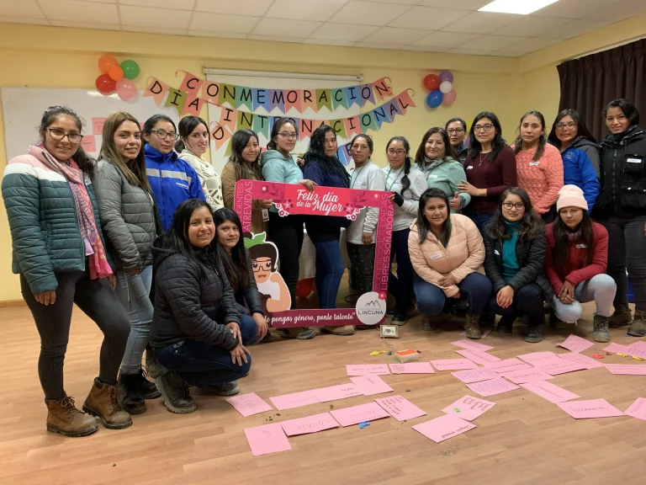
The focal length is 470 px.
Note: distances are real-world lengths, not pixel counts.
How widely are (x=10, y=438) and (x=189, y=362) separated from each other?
80 centimetres

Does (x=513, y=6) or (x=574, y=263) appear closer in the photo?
(x=574, y=263)

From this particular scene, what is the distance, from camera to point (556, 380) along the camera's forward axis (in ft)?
8.11

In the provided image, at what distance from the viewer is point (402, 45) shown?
17.5ft

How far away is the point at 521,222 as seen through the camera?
3104 mm

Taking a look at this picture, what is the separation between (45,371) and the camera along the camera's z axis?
6.38 ft

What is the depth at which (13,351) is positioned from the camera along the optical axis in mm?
3154

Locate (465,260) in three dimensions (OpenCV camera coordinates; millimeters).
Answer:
(996, 126, 3252)

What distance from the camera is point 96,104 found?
4.55 m

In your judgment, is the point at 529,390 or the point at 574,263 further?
the point at 574,263

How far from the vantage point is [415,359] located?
2.77 metres

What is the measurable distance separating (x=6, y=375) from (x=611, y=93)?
5741 mm

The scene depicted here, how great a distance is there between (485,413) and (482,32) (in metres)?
4.20

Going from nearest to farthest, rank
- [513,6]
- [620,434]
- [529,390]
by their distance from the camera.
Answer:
[620,434]
[529,390]
[513,6]

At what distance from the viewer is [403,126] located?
572 cm

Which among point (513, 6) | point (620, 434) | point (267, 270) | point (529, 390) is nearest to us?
point (620, 434)

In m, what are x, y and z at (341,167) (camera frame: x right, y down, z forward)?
(0.14, -0.55, 3.38)

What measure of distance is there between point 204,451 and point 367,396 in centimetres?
84

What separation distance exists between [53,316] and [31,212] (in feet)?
1.38

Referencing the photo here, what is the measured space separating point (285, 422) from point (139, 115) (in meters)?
3.76

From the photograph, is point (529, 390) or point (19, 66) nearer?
point (529, 390)

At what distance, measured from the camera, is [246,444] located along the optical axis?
76.0 inches

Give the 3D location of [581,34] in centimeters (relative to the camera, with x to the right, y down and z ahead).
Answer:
(281, -226, 505)
